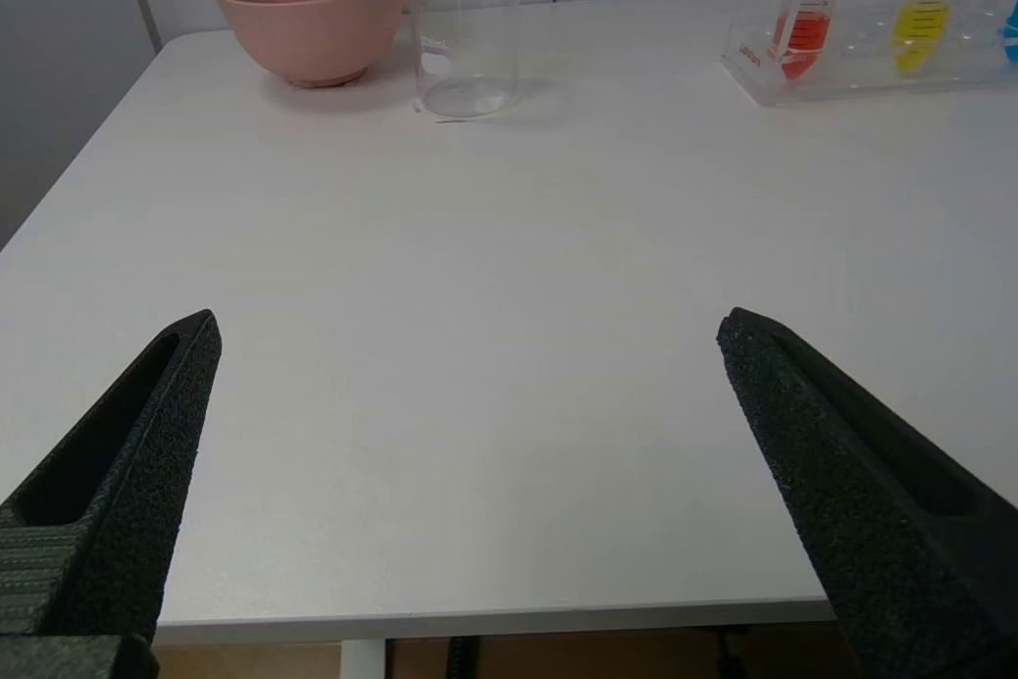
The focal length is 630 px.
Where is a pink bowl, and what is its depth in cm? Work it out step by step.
Pixel: (315, 40)
Endpoints: (240, 43), (390, 43)
Apparent span = 390 − 240 = 150 px
Physical span ≈ 11.5 cm
Distance from the camera = focal length × physical span ÷ apparent span = 630 × 11.5 ÷ 150 = 48.3 cm
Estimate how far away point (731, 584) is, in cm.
20.7
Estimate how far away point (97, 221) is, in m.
0.40
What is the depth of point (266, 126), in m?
0.46
